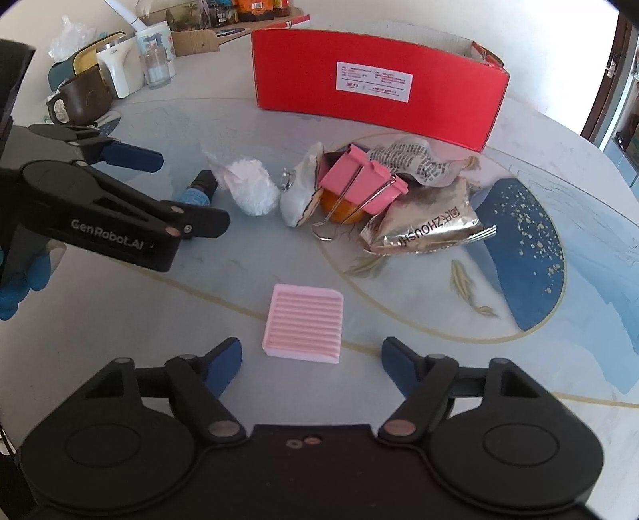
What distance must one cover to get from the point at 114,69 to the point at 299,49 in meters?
0.398

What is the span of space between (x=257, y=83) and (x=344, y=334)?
30.8cm

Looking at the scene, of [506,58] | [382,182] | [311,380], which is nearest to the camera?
[311,380]

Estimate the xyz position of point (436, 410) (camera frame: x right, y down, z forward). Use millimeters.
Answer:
(30, 33, 63)

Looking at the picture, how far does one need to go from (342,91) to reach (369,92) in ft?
0.099

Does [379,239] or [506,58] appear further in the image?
[506,58]

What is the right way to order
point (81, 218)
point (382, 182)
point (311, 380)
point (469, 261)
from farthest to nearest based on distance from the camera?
point (469, 261)
point (382, 182)
point (311, 380)
point (81, 218)

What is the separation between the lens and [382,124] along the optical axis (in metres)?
0.309

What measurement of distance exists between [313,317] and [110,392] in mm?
117

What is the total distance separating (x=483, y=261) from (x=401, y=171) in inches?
3.66

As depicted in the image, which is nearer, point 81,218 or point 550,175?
point 81,218

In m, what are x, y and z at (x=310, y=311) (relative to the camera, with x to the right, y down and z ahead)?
(-0.001, 0.022, 0.171)

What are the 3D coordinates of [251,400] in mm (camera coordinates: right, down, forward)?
(-34, 69, 150)

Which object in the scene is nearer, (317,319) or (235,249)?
(317,319)

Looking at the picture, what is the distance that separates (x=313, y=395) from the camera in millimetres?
152

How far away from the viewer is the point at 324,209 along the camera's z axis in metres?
0.206

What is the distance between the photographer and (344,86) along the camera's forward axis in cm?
28.0

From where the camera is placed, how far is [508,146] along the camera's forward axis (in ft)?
1.017

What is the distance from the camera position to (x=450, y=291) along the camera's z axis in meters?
0.187

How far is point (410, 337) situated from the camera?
17.0 cm

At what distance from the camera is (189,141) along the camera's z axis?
0.302 m

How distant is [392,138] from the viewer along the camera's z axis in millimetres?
297

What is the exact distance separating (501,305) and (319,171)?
0.512 feet
